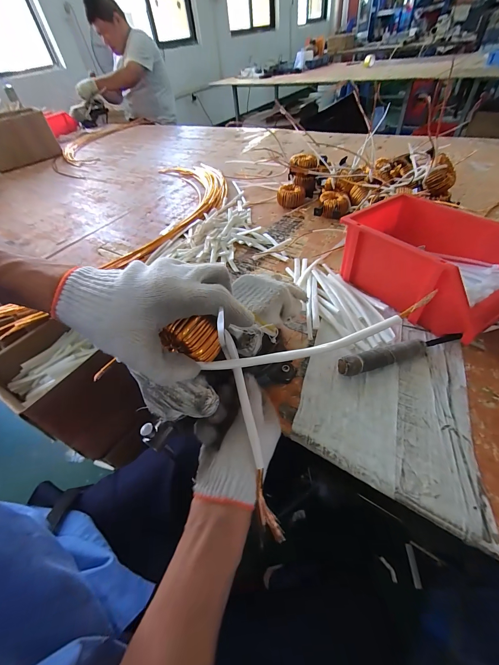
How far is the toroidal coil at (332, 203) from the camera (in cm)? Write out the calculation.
Edges: (319, 203), (350, 203)
True size: about 7.8 cm
Size in the image = 350 - 319 = 31 px
Focal length: about 270 px
Depth = focal length * true size / size in the image = 270 * 7.8 / 31 = 67.9 cm
